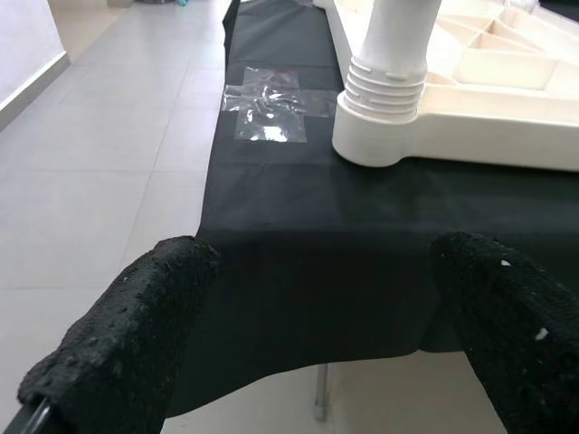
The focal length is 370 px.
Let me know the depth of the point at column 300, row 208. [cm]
about 23.9 cm
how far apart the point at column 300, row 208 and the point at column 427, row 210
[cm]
about 8.8 cm
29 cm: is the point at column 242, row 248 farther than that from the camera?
no
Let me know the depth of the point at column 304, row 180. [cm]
about 26.3 cm
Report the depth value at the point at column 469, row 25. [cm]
about 47.4 cm
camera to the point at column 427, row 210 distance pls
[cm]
about 25.2 cm
